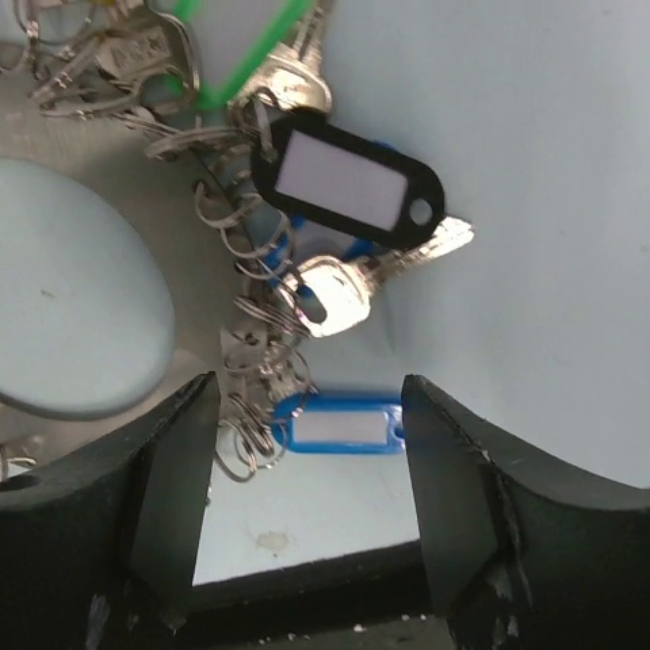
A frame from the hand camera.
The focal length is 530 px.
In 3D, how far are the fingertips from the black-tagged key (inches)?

2.3

